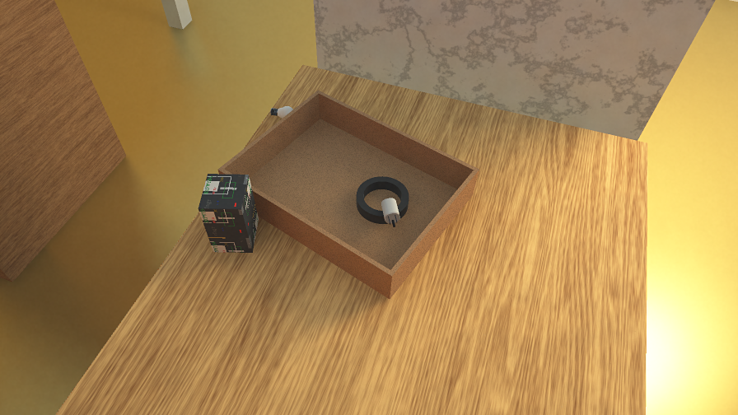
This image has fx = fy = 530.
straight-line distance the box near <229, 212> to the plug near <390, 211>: 11.3 in.
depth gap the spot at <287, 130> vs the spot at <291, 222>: 6.5 in.
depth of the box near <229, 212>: 35.2 in.
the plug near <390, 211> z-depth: 38.5 in.
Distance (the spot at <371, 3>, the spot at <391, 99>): 9.5 in.
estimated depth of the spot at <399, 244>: 39.3 in.
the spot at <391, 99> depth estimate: 50.2 in.
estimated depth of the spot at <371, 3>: 50.9 in.
